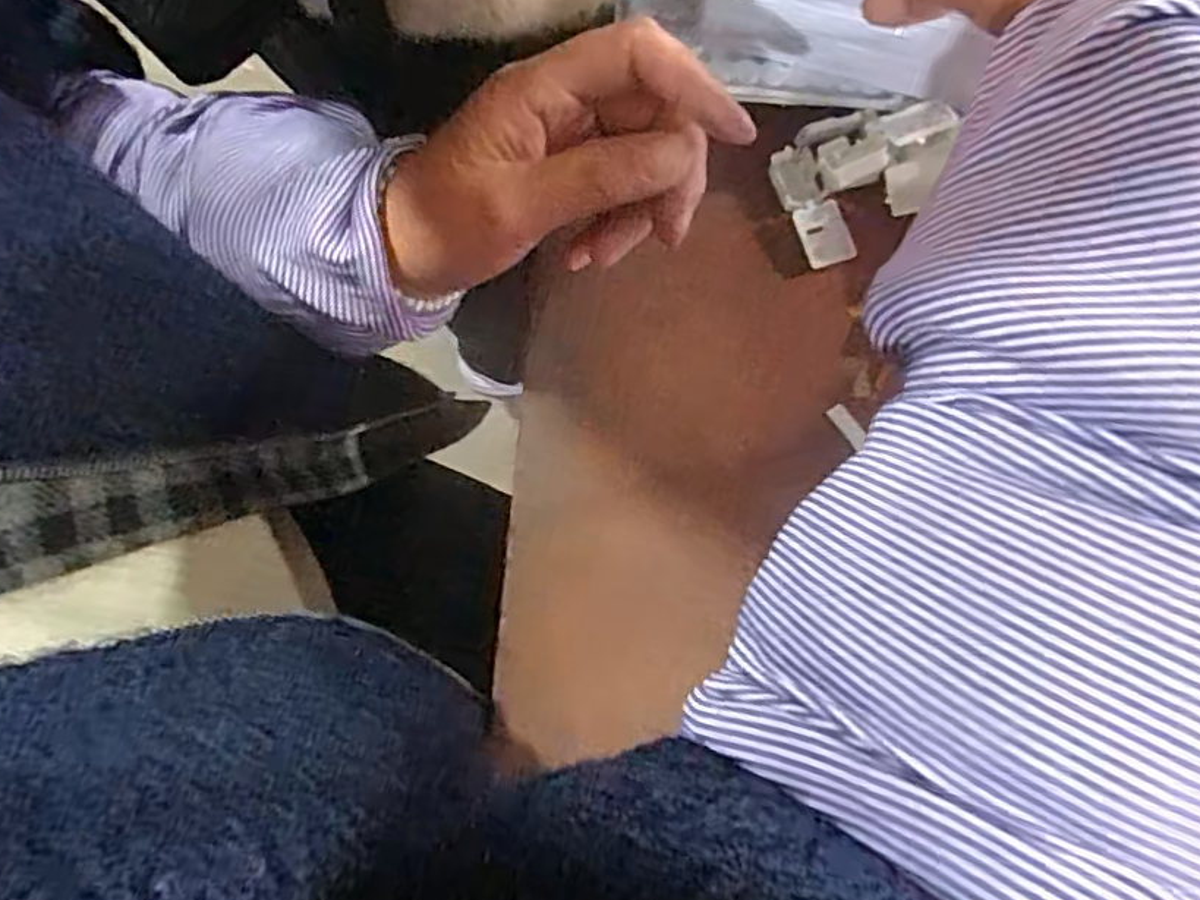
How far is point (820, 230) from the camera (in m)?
0.366
